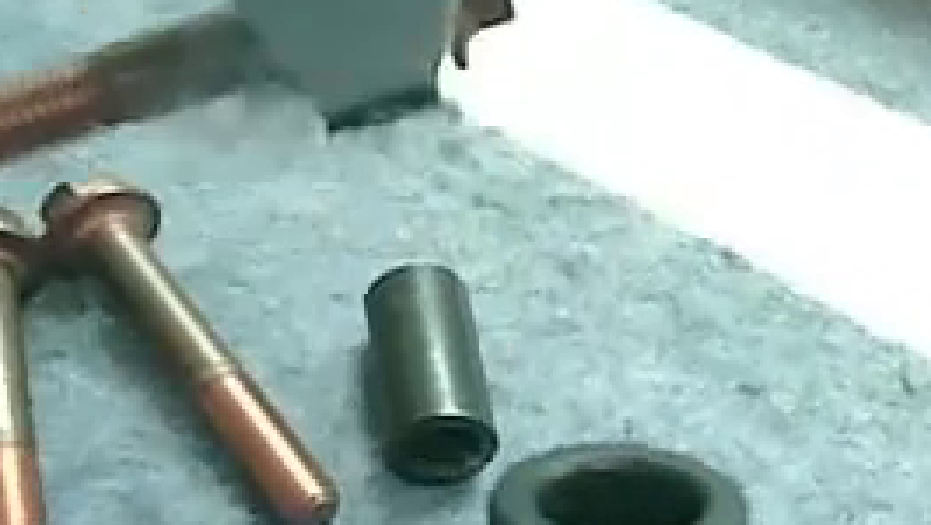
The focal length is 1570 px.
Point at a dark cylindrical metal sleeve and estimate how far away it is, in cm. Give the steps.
Pixel: (425, 358)
Endpoints: (403, 266), (446, 482)
Span in the image = sqrt((446 - 403)**2 + (482 - 266)**2) = 220 px
Actual span ~ 3.7 cm
Depth = focal length * actual span / span in the image = 1570 * 3.7 / 220 = 26.4 cm
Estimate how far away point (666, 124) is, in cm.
33.1
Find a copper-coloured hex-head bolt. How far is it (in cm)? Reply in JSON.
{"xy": [99, 225], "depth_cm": 26.0}
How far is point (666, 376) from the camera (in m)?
0.279
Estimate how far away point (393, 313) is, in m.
0.256
